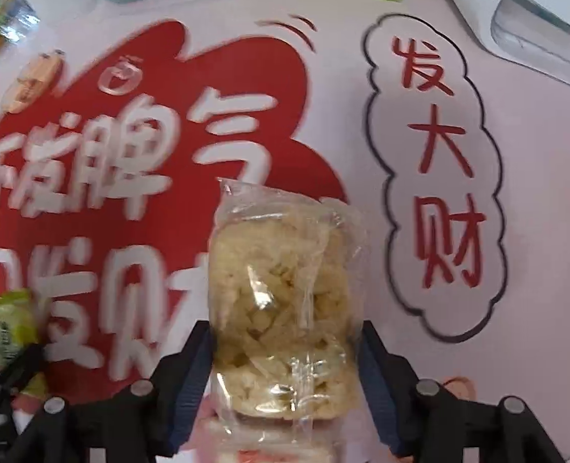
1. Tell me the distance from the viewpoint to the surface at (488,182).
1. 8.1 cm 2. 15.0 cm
2
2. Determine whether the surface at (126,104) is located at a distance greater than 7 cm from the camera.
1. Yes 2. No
1
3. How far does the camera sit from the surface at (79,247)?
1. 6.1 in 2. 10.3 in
1
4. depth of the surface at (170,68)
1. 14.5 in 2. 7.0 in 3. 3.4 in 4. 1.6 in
2
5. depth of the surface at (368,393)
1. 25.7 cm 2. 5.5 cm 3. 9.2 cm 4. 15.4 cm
3
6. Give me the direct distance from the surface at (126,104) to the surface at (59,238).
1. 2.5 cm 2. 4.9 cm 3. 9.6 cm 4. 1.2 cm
3
